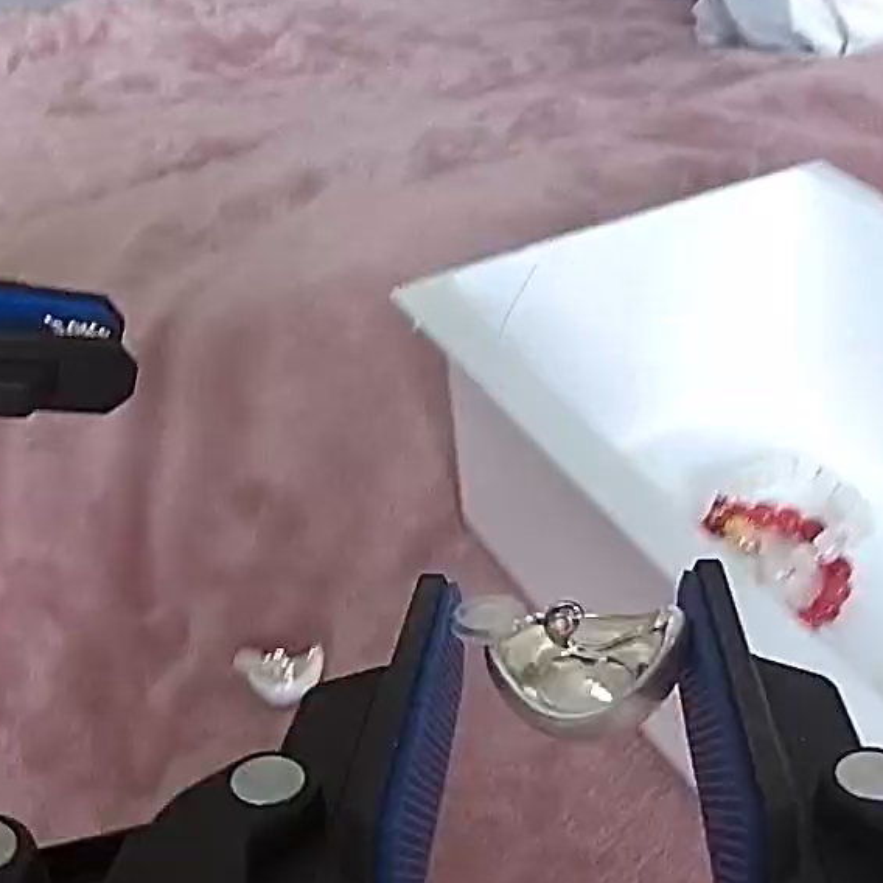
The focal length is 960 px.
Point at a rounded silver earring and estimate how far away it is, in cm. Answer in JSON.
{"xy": [583, 669], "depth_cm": 10.8}
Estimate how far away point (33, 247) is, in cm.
50.2
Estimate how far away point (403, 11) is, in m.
1.001
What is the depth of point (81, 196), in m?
0.581
